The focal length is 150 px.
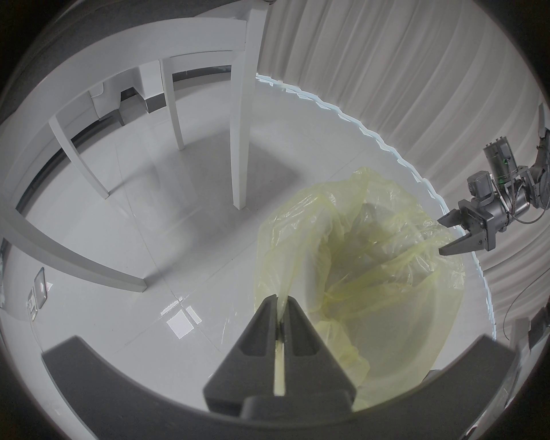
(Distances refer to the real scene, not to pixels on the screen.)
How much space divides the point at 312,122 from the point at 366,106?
57.3 centimetres

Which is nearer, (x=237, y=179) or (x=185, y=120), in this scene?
(x=237, y=179)

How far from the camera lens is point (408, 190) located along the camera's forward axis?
705 millimetres

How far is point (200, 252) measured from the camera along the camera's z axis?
335 millimetres

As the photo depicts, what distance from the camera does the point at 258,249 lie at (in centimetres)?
37.0

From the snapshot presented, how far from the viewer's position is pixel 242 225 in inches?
15.40

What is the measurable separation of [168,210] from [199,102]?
2.721 feet

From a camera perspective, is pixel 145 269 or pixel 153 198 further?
pixel 153 198

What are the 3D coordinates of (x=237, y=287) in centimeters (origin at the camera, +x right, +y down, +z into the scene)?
(-8.8, 15.3, 31.6)

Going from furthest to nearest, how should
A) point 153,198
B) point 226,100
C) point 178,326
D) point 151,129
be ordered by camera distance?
1. point 226,100
2. point 151,129
3. point 153,198
4. point 178,326

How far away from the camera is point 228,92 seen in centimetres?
87.6

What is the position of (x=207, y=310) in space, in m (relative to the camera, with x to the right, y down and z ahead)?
(-0.151, 0.198, 0.277)

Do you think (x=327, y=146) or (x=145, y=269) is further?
(x=327, y=146)

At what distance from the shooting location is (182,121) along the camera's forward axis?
58.9 centimetres

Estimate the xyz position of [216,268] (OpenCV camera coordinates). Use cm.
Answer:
(-14.1, 11.2, 32.6)

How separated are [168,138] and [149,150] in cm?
9.9

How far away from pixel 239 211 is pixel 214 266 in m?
0.16

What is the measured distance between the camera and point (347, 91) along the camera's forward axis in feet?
2.92

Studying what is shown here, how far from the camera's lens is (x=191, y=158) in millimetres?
473

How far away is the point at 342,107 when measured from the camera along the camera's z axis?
3.263ft

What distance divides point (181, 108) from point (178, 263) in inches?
35.62

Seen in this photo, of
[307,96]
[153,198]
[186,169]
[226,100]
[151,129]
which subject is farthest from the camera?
[307,96]

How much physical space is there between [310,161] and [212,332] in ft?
2.14
